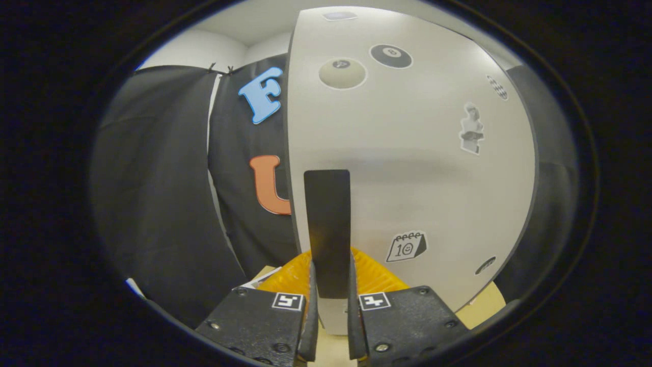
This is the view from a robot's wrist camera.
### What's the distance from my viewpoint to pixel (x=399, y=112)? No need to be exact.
~6 in.

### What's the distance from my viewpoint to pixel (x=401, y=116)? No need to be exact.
~6 in.

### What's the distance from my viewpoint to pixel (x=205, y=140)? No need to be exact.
~27 in.

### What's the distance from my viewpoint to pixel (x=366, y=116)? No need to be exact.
~6 in.

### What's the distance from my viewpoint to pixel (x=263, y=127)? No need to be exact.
~28 in.

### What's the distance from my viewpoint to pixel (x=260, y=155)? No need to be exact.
~28 in.

